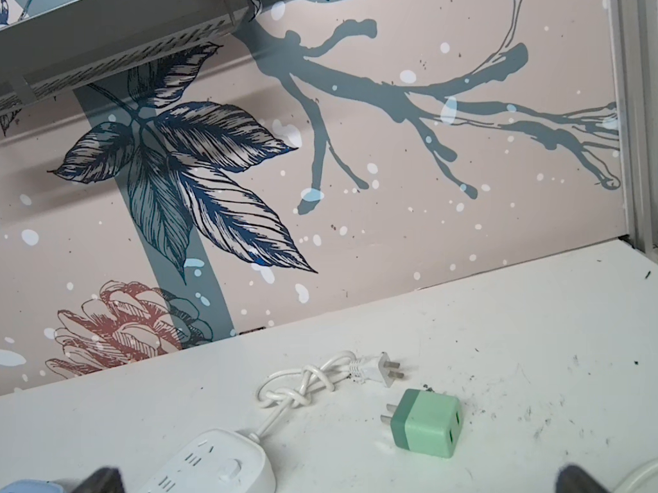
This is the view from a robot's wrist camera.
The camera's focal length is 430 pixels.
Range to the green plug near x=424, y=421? 33.0 centimeters
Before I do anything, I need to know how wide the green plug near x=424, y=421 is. 5.2 centimeters
